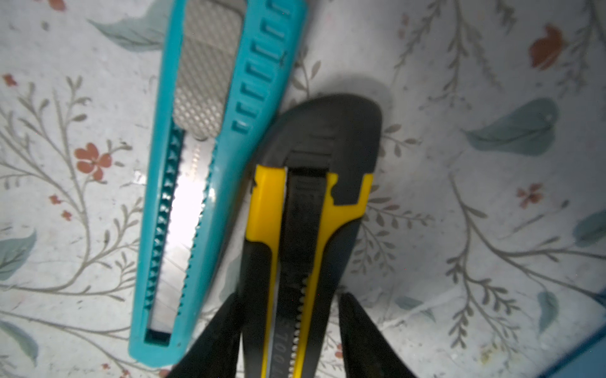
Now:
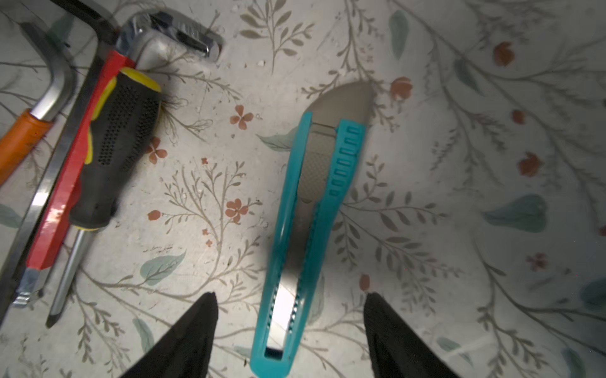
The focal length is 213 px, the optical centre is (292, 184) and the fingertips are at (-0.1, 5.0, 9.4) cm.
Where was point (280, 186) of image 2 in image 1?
[152, 115]
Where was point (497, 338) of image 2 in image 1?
[467, 290]
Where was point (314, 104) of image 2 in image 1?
out of view
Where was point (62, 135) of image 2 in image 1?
out of view
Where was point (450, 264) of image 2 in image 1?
[417, 209]
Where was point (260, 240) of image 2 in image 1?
[145, 204]
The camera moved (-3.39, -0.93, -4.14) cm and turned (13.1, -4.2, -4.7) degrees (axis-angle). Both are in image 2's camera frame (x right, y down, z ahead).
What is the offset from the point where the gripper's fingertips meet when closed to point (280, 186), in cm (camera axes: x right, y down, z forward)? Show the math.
Same point in image 1: (152, 115)
Lens distortion: small
Corrected for the turn = (152, 115) rotated by (-13.1, 4.2, 4.7) degrees = (183, 158)
Parallax in x = 183 − 280 = -97 px
Pixels from centre = 183 − 292 = -109 px
Depth = (focal length × move right − pixels from centre × move ahead) ÷ parallax = (213 × (-3.39) − (-109) × (-4.14)) ÷ (-97) = (-722.07 − 451.26) ÷ (-97) = -1173.33 ÷ (-97) = 12.1 cm
Right of the camera = (x − centre x) × depth ÷ focal length = (280 − 292) × 12.1 ÷ 213 = -0.7 cm
Down from the camera = (y − centre y) × depth ÷ focal length = (186 − 184) × 12.1 ÷ 213 = 0.1 cm
From the fingertips = (right, down, depth) − fingertips = (-0.7, 0.1, 12.1) − (-0.1, 5.0, 9.4) = (-0.6, -4.9, 2.7) cm
Between the fingers? no
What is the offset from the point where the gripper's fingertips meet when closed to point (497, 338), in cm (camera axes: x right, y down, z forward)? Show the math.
Same point in image 1: (467, 290)
Lens distortion: small
Corrected for the turn = (467, 290) rotated by (-13.1, 4.2, 4.7) degrees = (516, 391)
Parallax in y = 391 − 338 = 53 px
Pixels from centre = 391 − 184 = 207 px
Depth = (focal length × move down − pixels from centre × move ahead) ÷ parallax = (213 × (-0.93) − 207 × (-4.14)) ÷ 53 = (-198.09 − (-856.98)) ÷ 53 = 658.89 ÷ 53 = 12.4 cm
Right of the camera ≈ 12.1 cm
Down from the camera ≈ 8.5 cm
From the fingertips = (right, down, depth) − fingertips = (12.1, 8.5, 12.4) − (-0.1, 5.0, 9.4) = (12.2, 3.5, 3.0) cm
Between the fingers? no
